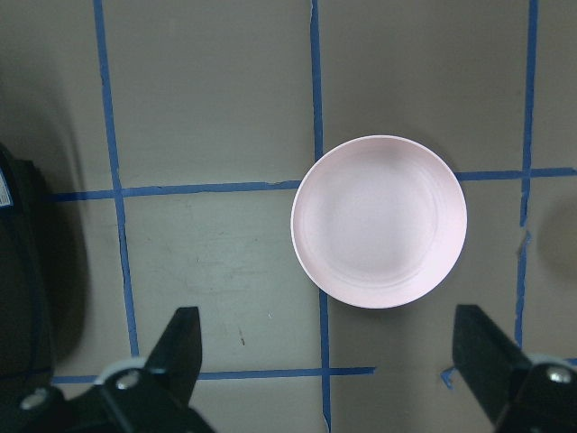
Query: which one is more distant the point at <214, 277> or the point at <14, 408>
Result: point at <214, 277>
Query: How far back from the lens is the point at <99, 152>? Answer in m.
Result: 0.494
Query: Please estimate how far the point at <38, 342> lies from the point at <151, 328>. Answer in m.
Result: 0.124
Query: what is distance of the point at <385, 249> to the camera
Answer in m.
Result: 0.504
